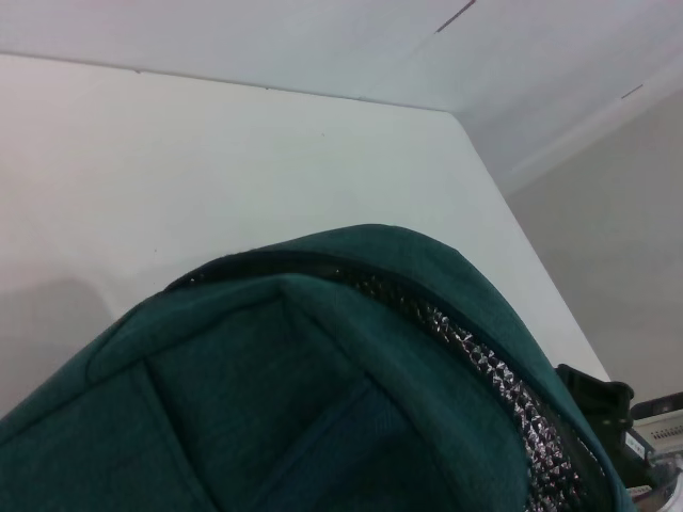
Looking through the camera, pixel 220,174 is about 45.3 centimetres away.
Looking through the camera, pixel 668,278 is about 157.8 centimetres away.
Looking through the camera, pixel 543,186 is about 167.5 centimetres away.
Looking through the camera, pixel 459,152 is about 79.3 centimetres away.
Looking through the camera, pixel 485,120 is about 93.6 centimetres away.
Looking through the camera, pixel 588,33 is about 79.6 centimetres away.
